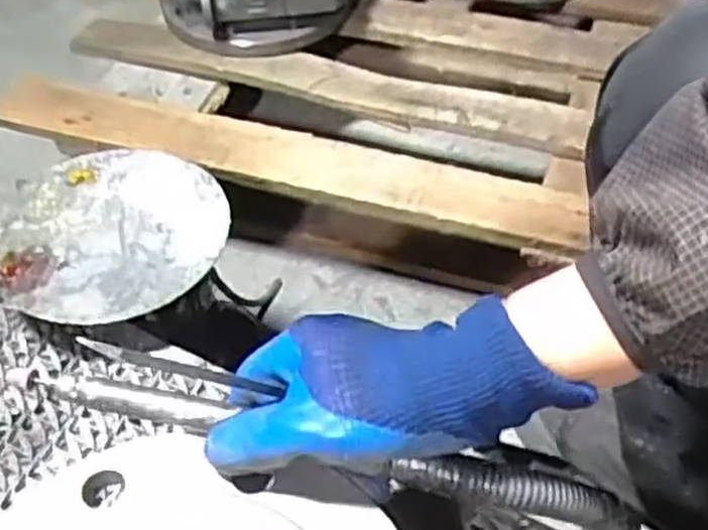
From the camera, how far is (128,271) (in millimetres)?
556

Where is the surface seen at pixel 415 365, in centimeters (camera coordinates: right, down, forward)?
(2.5, 4.2, 33.3)

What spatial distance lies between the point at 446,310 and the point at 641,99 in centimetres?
47.3

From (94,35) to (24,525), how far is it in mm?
633

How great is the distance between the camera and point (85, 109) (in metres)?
0.808

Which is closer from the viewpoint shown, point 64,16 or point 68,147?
point 68,147

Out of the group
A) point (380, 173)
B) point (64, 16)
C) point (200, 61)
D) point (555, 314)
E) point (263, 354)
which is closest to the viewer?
point (555, 314)

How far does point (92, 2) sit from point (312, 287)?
54.4 centimetres

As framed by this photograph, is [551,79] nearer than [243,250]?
No

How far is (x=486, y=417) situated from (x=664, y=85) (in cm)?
18.5

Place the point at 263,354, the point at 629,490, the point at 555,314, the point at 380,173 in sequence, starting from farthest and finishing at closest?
the point at 380,173
the point at 629,490
the point at 263,354
the point at 555,314

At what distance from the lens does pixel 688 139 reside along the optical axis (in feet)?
0.984

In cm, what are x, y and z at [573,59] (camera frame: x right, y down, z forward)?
(23.6, -22.1, 86.8)

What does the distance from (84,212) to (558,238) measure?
15.69 inches

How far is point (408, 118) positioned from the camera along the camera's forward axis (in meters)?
0.839

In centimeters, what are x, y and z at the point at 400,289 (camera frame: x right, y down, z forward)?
(5.0, 2.6, 84.8)

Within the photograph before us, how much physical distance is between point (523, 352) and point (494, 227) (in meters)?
0.422

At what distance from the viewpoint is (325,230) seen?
0.861 m

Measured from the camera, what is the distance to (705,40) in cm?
37.6

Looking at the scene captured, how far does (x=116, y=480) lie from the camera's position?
14.78 inches

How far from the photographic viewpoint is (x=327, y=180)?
763 millimetres

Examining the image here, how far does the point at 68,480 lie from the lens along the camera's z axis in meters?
0.375

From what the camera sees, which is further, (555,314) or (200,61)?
(200,61)
